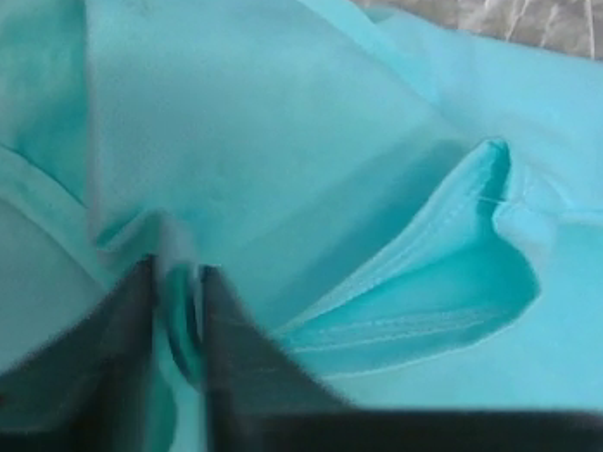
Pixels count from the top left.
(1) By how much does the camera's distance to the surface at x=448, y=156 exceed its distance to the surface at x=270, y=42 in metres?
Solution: 0.040 metres.
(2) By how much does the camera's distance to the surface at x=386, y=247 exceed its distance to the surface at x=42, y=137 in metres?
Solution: 0.046 metres.
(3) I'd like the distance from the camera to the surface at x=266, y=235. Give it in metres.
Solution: 0.229 metres.
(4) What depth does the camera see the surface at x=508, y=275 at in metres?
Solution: 0.269 metres.
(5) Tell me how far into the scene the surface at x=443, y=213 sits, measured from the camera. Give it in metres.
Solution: 0.253 metres.
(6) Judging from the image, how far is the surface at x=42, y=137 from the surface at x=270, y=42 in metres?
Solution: 0.077 metres.
